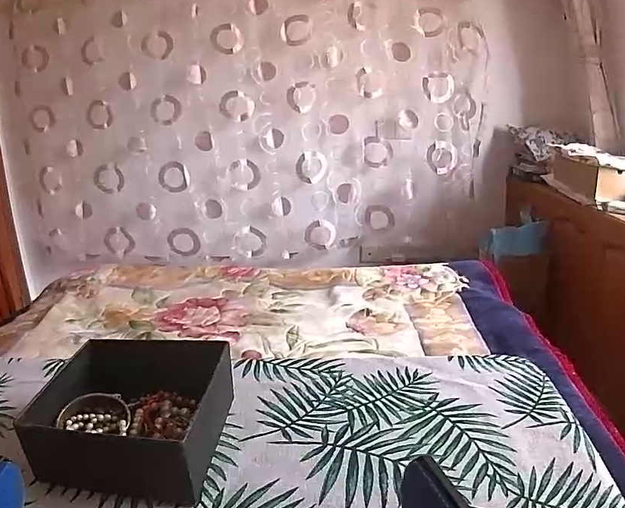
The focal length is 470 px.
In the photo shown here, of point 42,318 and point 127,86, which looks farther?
point 127,86

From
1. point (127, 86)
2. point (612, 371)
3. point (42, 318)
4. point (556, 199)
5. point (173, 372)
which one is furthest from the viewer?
point (127, 86)

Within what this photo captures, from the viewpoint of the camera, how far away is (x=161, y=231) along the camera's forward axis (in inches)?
85.91

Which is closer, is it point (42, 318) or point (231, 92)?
point (42, 318)

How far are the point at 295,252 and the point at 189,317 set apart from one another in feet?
3.48

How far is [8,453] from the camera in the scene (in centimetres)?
29.1

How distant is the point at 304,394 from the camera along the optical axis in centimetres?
38.8

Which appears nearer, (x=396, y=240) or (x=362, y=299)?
(x=362, y=299)

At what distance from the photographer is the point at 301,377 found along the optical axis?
415mm

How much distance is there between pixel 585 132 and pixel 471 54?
624 mm

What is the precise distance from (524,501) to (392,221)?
1983 mm

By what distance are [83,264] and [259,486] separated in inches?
87.73

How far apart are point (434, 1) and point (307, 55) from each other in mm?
679

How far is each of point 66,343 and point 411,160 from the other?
5.492 ft

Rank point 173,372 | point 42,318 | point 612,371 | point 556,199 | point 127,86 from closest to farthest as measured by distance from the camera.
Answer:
point 173,372
point 42,318
point 612,371
point 556,199
point 127,86

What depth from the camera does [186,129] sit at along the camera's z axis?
2056 millimetres

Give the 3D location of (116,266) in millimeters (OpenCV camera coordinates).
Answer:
(-667, 32, 1503)

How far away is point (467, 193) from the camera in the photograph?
7.092 feet

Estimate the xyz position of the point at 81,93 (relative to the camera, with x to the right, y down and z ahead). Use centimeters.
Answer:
(-105.4, -81.7, 196.5)

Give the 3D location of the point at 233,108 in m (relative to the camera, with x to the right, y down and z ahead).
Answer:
(-0.330, -0.672, 2.045)

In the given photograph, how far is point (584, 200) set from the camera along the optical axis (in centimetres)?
154.3

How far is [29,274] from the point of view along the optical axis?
7.162ft

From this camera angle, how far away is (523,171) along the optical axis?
207.5cm
